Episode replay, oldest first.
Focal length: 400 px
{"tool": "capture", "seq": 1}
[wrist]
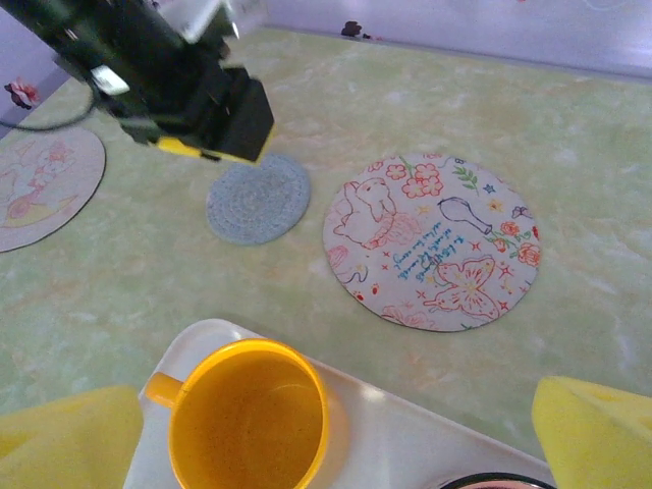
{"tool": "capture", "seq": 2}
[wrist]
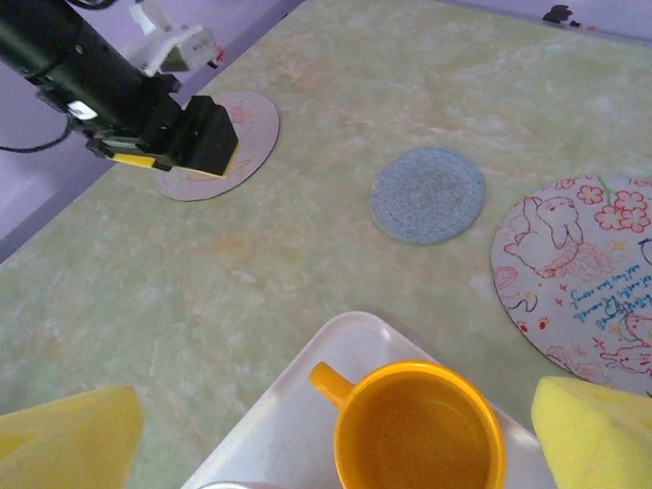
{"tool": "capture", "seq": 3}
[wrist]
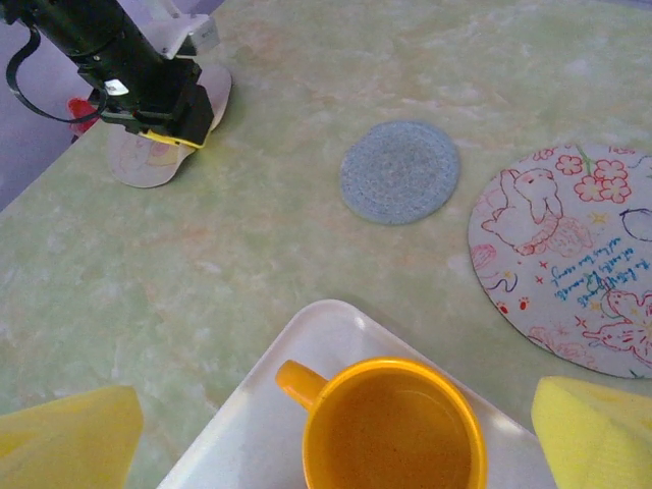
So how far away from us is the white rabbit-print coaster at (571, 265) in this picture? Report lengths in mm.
281
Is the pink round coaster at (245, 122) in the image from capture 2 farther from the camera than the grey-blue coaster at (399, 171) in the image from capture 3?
Yes
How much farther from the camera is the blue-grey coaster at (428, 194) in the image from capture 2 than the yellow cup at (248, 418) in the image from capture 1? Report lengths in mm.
97
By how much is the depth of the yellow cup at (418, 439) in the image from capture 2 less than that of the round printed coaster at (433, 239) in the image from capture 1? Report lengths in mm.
67
